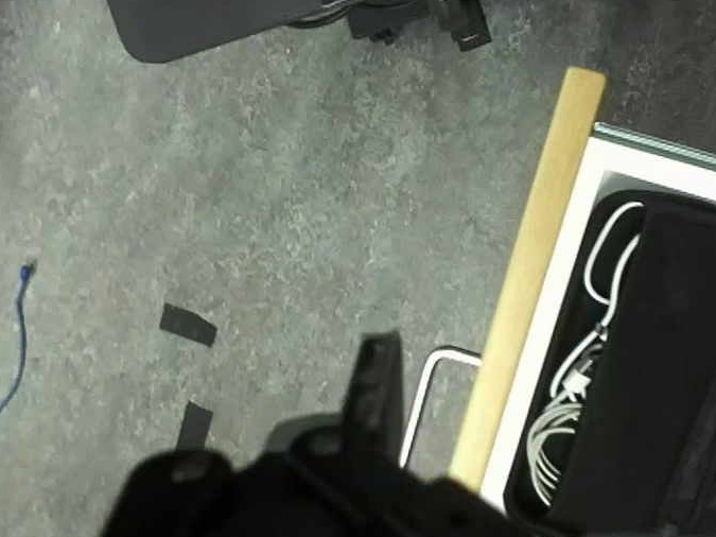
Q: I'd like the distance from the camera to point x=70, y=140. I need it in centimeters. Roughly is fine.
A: 135
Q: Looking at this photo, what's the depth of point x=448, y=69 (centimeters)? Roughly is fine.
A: 117
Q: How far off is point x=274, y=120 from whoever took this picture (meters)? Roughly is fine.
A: 1.26
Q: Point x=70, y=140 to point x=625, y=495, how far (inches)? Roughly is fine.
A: 45
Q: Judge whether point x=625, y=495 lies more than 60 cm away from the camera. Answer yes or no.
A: no
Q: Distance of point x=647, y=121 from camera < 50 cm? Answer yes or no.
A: no
